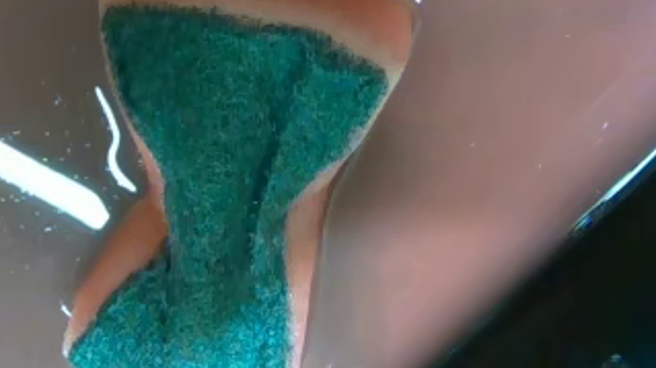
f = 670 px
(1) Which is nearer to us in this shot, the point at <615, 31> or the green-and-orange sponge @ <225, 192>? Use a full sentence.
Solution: Checking the point at <615, 31> against the green-and-orange sponge @ <225, 192>, the one with less depth is the green-and-orange sponge @ <225, 192>.
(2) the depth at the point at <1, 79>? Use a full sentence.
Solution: From the viewpoint of this photo, the point at <1, 79> is 12.7 cm away.
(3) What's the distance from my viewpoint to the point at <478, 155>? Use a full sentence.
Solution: Judging by eye, the point at <478, 155> is 14.5 cm from the camera.
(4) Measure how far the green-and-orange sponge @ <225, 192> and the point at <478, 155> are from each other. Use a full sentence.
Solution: Taking depth into account, the green-and-orange sponge @ <225, 192> and the point at <478, 155> are 6.0 cm apart.
